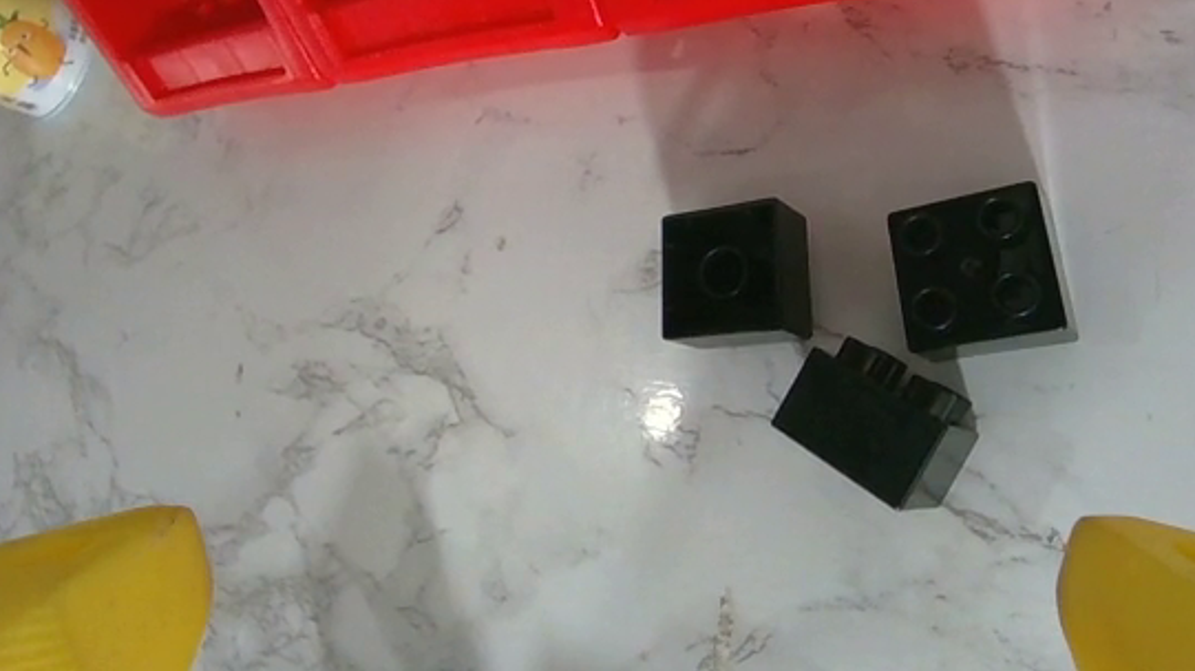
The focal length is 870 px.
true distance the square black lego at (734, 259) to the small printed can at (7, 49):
43 centimeters
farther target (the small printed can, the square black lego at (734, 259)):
the small printed can
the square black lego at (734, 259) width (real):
4 centimeters
